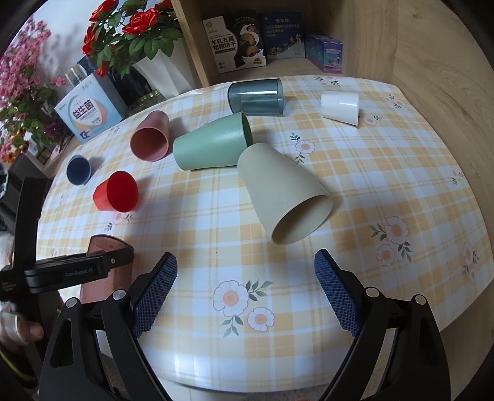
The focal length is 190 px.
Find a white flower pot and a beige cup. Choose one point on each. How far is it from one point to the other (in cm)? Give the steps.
White flower pot: at (169, 76), depth ≈ 37.0 cm
Beige cup: at (290, 204), depth ≈ 14.6 cm
Difference across the image ≈ 39.1 cm
Depth difference = 37.0 - 14.6 = 22.4 cm
Distance = sqrt(difference across the image^2 + depth difference^2) = sqrt(39.1^2 + 22.4^2) = 45.1 cm
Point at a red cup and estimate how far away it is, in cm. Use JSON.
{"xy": [117, 194], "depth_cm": 23.8}
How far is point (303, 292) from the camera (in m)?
0.167
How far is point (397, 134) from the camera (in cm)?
24.7
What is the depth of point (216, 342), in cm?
15.6
